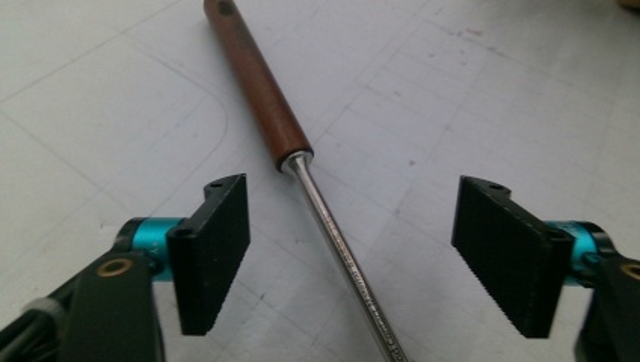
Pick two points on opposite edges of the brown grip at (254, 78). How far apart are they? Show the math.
True size ≈ 1.5 cm
Edge pixels: (240, 85), (269, 71)
Size in the image = sqrt((269 - 240)^2 + (85 - 71)^2) = 32 px
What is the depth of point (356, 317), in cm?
11.8
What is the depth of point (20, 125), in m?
0.148
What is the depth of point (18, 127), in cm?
14.8
